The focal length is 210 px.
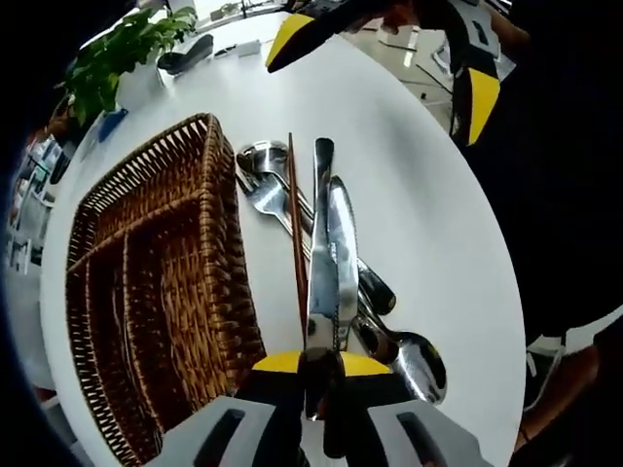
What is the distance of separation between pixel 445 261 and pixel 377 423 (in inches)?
5.49

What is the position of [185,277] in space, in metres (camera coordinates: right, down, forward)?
(-0.108, 0.021, 0.135)

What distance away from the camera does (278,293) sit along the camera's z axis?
0.140m

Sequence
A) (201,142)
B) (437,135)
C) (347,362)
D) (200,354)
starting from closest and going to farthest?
(347,362) < (200,354) < (201,142) < (437,135)

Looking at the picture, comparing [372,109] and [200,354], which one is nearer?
[200,354]

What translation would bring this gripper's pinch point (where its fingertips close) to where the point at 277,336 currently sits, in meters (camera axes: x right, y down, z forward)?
(-0.029, 0.009, 0.008)

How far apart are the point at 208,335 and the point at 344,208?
0.138 m

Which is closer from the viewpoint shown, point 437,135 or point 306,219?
point 306,219

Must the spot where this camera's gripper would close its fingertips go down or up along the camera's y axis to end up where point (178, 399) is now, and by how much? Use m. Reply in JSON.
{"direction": "down", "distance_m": 0.066}

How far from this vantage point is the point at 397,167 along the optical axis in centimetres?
17.1

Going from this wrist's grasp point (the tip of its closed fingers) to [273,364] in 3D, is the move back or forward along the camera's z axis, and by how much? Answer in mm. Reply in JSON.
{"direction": "back", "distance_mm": 39}

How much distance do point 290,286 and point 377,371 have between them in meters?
0.083

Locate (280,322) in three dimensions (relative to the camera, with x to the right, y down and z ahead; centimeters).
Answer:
(-2.9, 4.9, 13.5)

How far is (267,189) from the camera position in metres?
0.151

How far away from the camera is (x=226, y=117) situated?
7.70 inches

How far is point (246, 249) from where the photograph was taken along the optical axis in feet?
0.488

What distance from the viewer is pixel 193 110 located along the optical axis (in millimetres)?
208

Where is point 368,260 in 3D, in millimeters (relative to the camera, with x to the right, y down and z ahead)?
(33, 7, 148)

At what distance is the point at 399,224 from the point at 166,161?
0.241 meters

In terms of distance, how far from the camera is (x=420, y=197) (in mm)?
163

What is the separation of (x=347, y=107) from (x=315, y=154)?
91 millimetres

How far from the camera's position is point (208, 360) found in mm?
119

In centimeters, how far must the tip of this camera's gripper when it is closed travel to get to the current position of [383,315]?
4.7

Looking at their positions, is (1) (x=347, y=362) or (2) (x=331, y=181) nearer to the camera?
(1) (x=347, y=362)

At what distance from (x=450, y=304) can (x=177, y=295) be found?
217mm

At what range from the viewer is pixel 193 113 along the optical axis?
0.205 metres

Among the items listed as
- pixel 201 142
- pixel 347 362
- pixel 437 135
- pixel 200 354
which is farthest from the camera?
pixel 437 135
